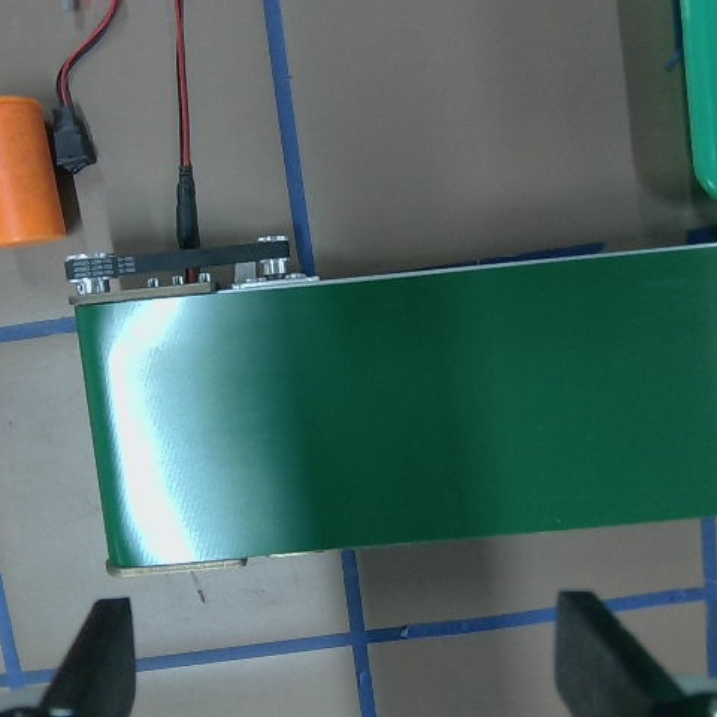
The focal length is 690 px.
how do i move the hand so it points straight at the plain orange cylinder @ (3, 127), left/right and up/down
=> left by 173 mm; up by 162 mm
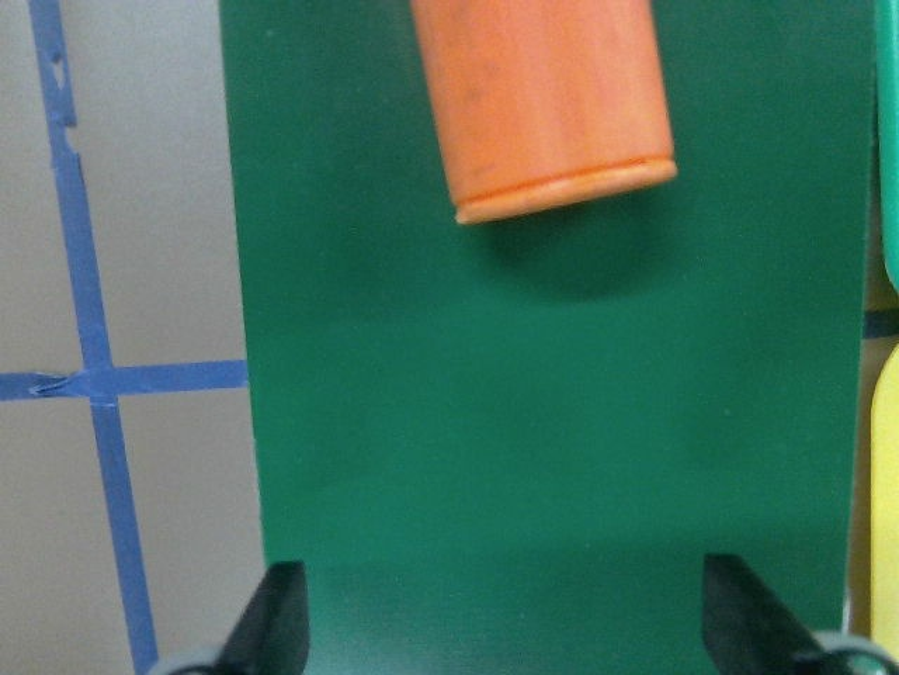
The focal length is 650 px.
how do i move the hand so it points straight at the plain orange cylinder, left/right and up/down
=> right by 7 mm; up by 108 mm
